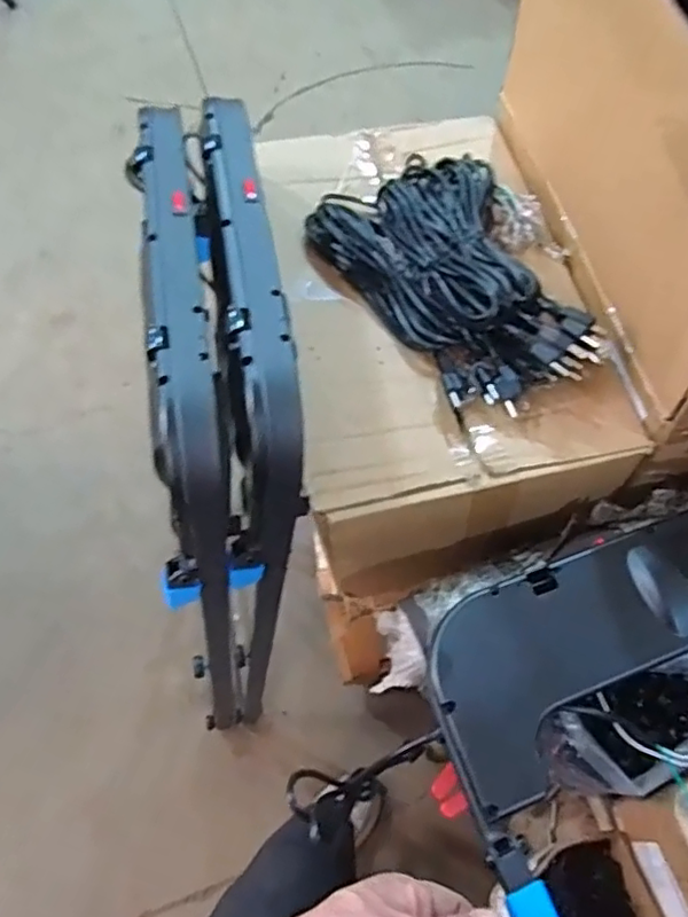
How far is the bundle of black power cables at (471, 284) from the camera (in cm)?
74.2
